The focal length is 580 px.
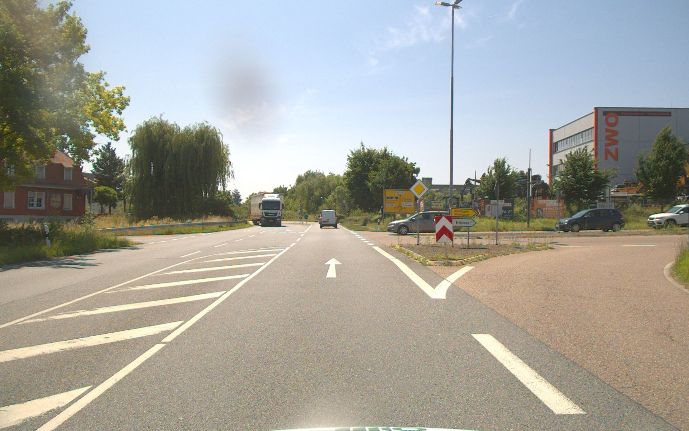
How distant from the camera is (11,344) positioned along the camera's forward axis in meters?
7.07

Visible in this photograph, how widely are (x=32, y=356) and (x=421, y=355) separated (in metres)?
4.27

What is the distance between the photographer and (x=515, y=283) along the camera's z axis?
12722mm

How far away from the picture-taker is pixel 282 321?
8392 millimetres

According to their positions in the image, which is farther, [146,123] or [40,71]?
[146,123]

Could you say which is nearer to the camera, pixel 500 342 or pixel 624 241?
pixel 500 342

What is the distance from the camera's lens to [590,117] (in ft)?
253

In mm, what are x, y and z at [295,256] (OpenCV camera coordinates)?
(-1859, 1448, 19608)

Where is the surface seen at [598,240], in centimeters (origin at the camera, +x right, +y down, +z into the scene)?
(1257, 138, 2938)

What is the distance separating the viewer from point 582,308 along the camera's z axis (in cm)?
942

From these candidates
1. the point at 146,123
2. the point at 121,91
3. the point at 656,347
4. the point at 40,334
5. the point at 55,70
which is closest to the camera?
the point at 656,347

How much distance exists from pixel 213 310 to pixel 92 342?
95.1 inches

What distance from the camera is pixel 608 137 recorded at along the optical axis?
74701mm

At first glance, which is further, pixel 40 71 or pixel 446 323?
pixel 40 71

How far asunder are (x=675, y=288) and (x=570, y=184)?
142 feet

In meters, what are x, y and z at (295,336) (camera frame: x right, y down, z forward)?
(-0.69, 1.49, 7.28)

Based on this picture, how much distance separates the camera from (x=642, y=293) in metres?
11.3

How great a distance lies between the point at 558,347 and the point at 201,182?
74.8m

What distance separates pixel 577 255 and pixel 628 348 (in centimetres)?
1505

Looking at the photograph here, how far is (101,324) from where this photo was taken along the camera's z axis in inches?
323

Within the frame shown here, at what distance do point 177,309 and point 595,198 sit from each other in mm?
50761

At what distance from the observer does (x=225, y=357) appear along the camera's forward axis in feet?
20.8

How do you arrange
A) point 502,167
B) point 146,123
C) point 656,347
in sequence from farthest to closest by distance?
point 146,123 > point 502,167 > point 656,347
